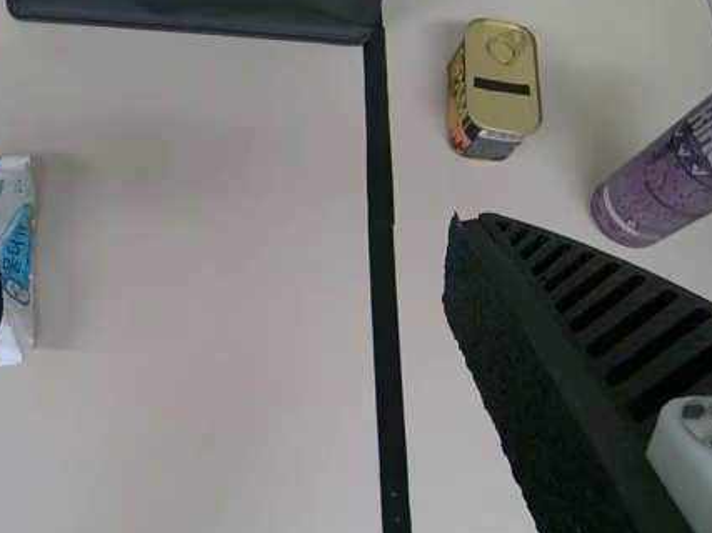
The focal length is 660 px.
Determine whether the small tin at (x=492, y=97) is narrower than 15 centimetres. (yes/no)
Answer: Yes
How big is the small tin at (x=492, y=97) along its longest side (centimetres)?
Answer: At its longest, the small tin at (x=492, y=97) measures roughly 10.8 centimetres.
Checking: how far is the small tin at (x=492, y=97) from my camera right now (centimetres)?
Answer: Relative to the camera, the small tin at (x=492, y=97) sits at a depth of 47.6 centimetres.
